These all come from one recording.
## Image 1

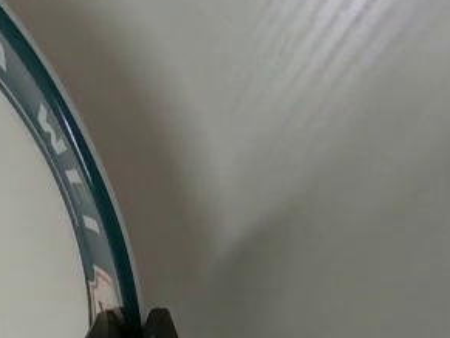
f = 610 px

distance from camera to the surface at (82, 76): 157mm.
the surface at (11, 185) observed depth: 173mm.
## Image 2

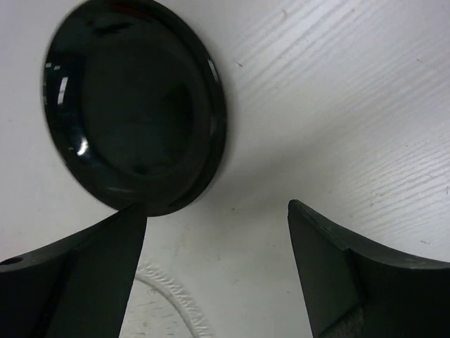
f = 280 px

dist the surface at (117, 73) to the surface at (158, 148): 60mm.
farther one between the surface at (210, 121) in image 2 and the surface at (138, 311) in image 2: The surface at (138, 311) in image 2.
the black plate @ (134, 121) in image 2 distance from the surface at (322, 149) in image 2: 134mm.
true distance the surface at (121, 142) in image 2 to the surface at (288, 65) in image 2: 134mm.
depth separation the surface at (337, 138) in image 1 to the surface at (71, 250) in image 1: 34mm.
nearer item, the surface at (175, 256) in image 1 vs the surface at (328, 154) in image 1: The surface at (328, 154) in image 1.
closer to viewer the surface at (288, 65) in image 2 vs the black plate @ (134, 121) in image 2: The surface at (288, 65) in image 2.
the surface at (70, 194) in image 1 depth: 158mm.
